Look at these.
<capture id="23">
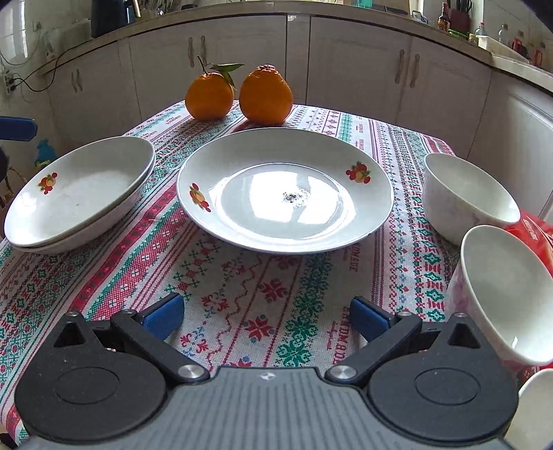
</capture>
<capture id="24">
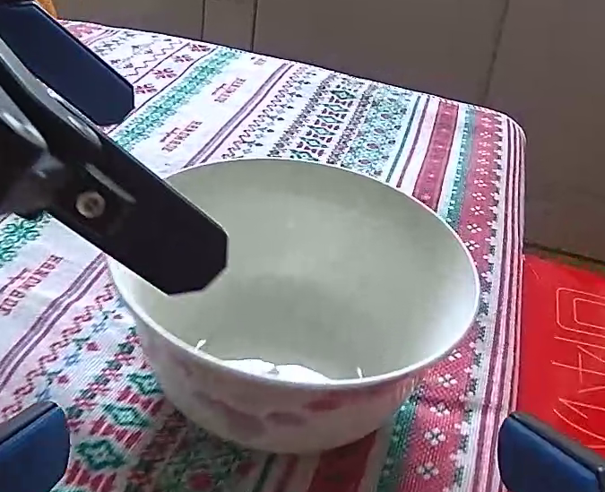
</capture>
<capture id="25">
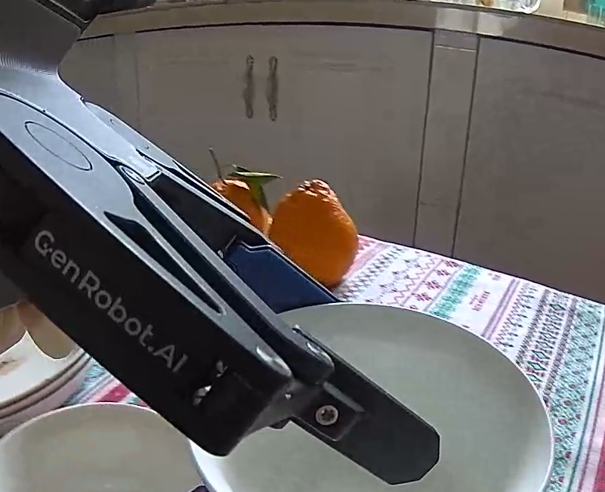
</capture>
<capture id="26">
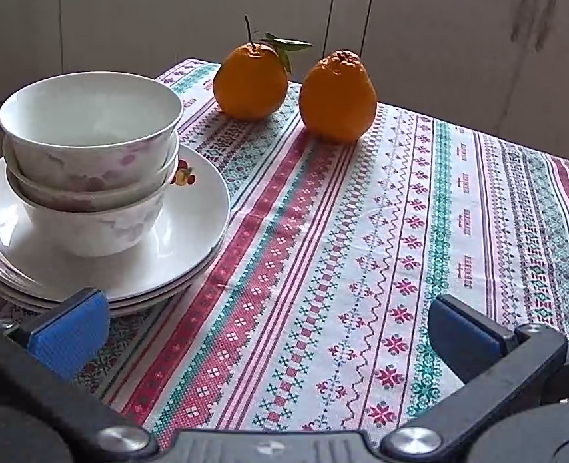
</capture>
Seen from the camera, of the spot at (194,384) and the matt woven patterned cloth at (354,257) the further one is the matt woven patterned cloth at (354,257).
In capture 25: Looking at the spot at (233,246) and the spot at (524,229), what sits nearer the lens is the spot at (233,246).
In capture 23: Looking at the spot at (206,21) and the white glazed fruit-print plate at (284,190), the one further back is the spot at (206,21).
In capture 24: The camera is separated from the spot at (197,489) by 18.4 centimeters.
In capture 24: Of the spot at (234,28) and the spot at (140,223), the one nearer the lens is the spot at (140,223).
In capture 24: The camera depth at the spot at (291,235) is 24.1 centimeters.
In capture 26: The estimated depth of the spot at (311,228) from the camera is 39.8 centimeters.
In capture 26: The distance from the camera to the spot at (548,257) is 41.2 centimeters.
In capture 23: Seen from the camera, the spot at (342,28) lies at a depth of 67.5 centimeters.
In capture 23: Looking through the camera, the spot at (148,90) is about 100.7 centimeters away.
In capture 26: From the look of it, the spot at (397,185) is 47.0 centimeters from the camera.
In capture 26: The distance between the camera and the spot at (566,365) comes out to 8.4 centimeters.
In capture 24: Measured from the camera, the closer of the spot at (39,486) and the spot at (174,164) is the spot at (39,486).
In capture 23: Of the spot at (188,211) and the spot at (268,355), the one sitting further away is the spot at (188,211).
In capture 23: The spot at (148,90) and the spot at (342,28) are 91.3 centimeters apart.
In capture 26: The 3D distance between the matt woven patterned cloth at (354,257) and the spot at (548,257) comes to 19.3 centimeters.
